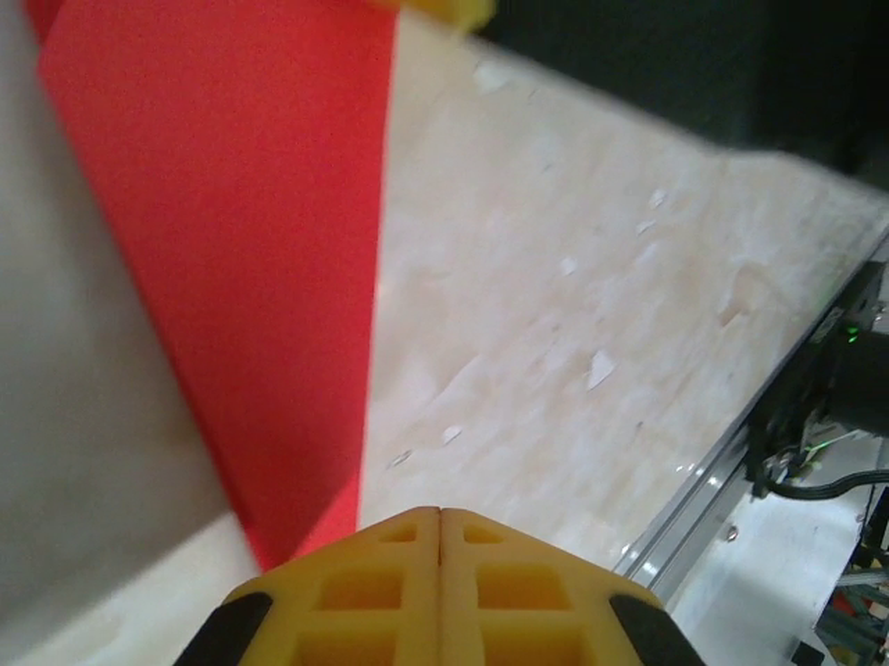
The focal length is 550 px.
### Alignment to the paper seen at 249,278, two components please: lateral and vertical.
left: 31 mm, up: 41 mm

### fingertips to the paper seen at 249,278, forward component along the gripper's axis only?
roughly 15 mm

